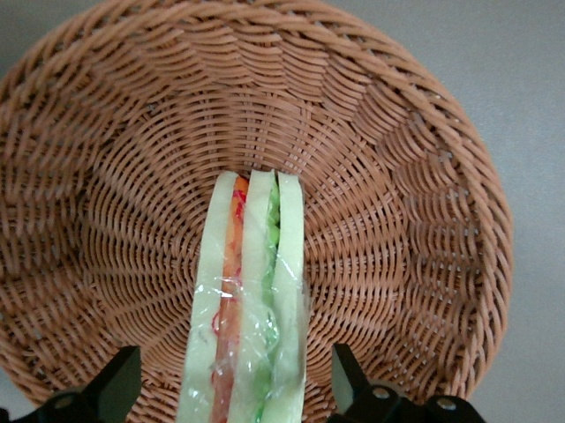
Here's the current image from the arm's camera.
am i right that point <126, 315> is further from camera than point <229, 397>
Yes.

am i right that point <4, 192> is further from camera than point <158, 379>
No.

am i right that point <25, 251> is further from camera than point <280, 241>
Yes.

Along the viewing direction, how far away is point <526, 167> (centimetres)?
20.7 cm.

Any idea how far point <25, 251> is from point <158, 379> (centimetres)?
12.3 cm.

